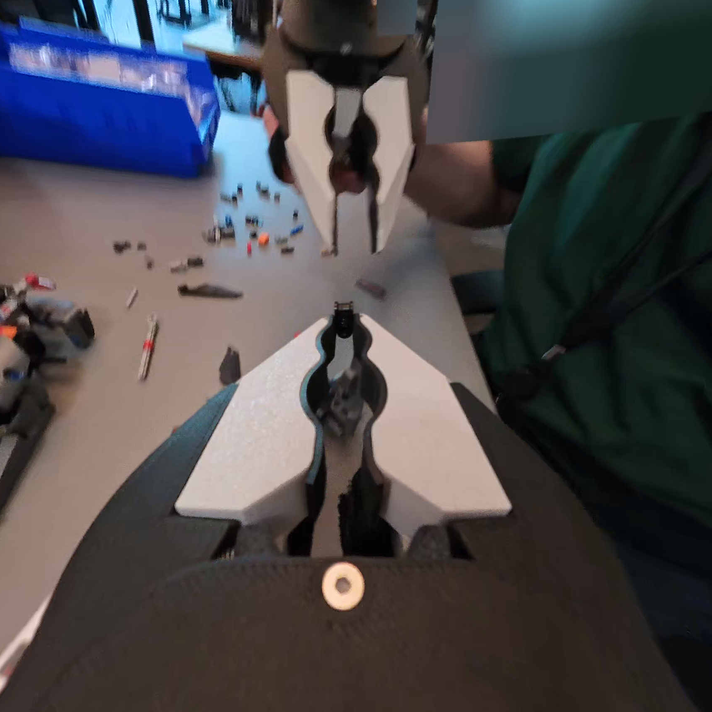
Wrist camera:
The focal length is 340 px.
the spot at [248, 215] camera distance:
433 millimetres
depth of the spot at [202, 1]:
4324 millimetres
measured depth of the spot at [69, 369]:
244 millimetres
the spot at [236, 231] z-depth:
403 millimetres
distance from camera to the spot at [20, 200]:
360 millimetres
camera range to the spot at [301, 98]:
182 millimetres
the spot at [152, 354] camera distance:
267 millimetres
